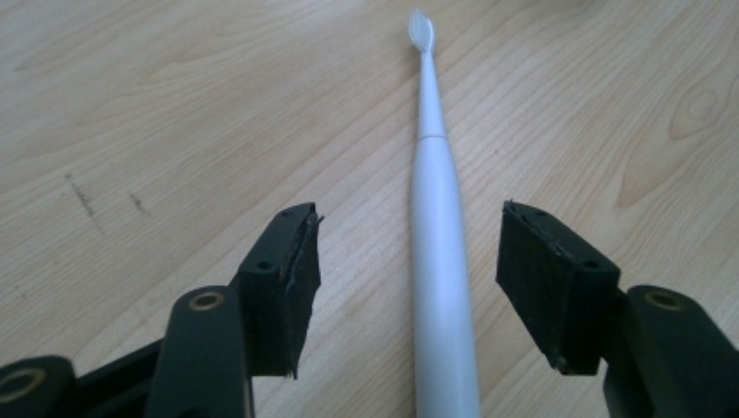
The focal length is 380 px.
Depth to the toothbrush at pixel (440, 262), please. I need it in cm. Answer: 16.6 cm.
need distance the point at (222, 324) to the toothbrush at pixel (440, 262)
I need it in cm. Answer: 11.8 cm.
Quick one: how much further out is the point at (401, 65) than the point at (194, 225) in cm? Answer: 3.6 cm.
What distance separates the point at (279, 105) from the camera in cm? Answer: 21.3 cm.
please estimate depth for the point at (717, 108)
I need it in cm. Answer: 21.8 cm.
